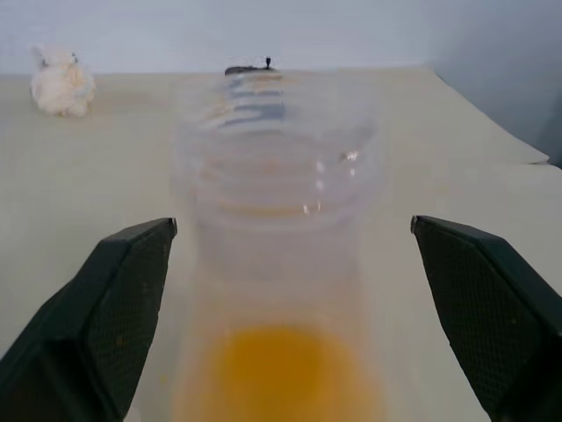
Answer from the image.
What's the distance from my viewpoint to the surface at (519,358)?
Roughly 6cm
From this vantage point, how far off is the surface at (137,380)?
Roughly 7cm
How far does the camera sit from the surface at (130,295)?
Roughly 7cm
Estimate the camera's range to the surface at (118,350).
Roughly 7cm
